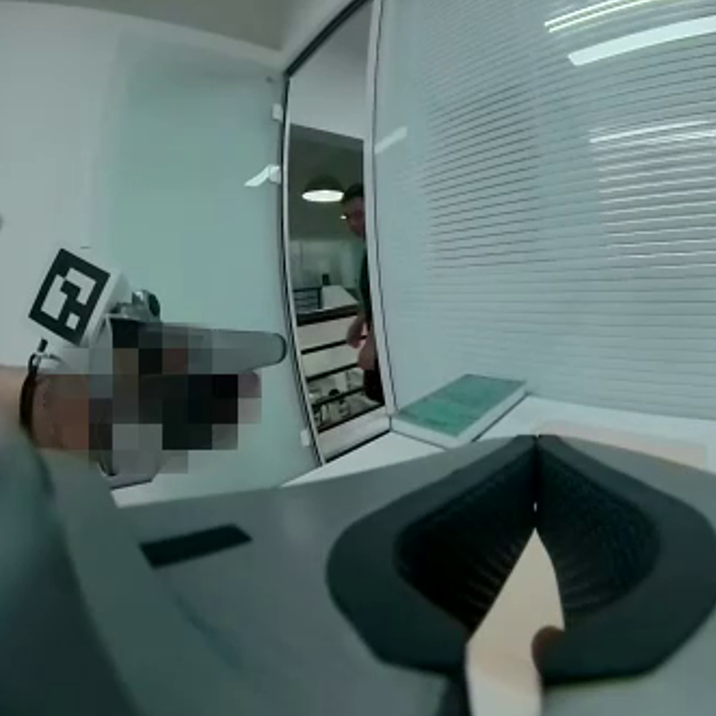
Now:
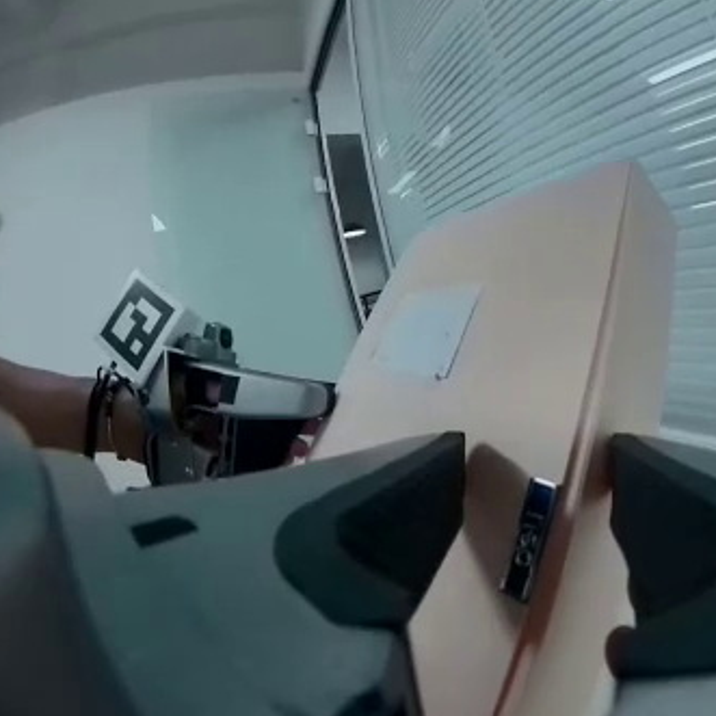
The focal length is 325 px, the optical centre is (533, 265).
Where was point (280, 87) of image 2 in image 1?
[252, 61]
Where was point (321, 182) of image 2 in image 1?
[276, 172]
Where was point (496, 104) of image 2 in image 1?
[541, 170]
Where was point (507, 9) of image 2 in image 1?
[568, 102]
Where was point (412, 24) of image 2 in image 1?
[458, 67]
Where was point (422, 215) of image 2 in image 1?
[432, 237]
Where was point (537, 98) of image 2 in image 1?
[582, 178]
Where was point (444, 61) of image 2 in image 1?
[492, 115]
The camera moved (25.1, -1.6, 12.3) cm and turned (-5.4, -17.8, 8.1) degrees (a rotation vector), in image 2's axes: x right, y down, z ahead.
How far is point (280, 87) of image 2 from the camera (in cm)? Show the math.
Same point in image 1: (252, 61)
Lens distortion: too large to triangulate
Depth ≈ 145.1 cm
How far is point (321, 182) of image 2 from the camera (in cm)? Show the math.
Same point in image 1: (276, 172)
Lens distortion: too large to triangulate
Depth ≈ 158.7 cm
